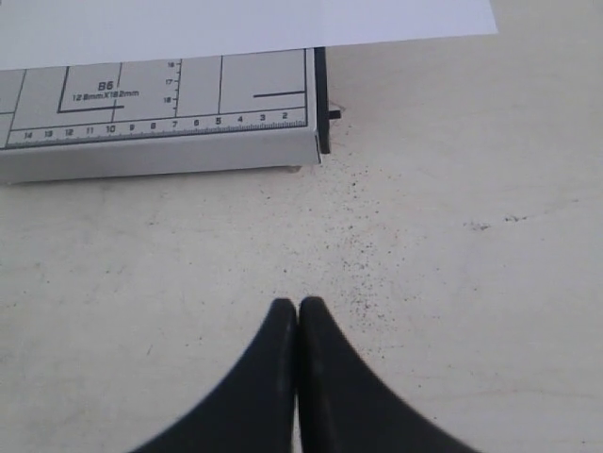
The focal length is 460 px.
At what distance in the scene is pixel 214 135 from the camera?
0.21 meters

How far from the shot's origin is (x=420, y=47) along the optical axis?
25.5 centimetres

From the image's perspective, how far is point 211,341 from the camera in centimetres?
21.0

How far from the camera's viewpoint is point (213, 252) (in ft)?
0.74

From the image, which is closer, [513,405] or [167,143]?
[513,405]

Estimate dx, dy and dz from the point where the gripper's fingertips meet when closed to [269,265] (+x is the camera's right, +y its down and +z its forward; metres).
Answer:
(-0.014, -0.004, 0.099)

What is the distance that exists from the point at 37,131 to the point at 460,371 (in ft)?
0.71

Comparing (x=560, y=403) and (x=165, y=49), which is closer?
(x=560, y=403)

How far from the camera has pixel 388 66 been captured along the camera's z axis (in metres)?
0.25

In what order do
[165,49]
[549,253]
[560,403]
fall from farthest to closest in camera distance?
[165,49], [549,253], [560,403]

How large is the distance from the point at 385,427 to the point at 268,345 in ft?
0.10

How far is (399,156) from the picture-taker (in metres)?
0.23

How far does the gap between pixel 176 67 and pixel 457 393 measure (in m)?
0.19

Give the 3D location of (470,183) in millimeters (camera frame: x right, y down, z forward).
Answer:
(81, -11, 222)

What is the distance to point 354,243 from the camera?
0.22 m

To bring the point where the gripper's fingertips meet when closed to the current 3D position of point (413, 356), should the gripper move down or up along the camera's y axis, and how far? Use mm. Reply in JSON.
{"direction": "down", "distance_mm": 31}

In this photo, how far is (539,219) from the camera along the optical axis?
0.21 metres

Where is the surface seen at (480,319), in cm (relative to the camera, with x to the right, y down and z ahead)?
(7.7, 4.8, 19.8)

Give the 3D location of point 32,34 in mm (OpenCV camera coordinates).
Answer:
(-138, -89, 243)

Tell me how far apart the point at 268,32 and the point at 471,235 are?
0.14 m

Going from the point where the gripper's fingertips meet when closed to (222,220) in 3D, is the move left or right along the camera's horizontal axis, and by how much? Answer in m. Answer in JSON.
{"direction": "left", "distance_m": 0.038}

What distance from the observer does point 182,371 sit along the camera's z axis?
0.677ft

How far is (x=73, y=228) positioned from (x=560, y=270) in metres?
0.23

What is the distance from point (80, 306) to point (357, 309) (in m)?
0.13

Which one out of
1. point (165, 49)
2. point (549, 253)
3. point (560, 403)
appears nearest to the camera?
point (560, 403)

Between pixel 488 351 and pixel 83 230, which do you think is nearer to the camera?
pixel 488 351

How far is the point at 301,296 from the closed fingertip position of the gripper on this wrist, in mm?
92
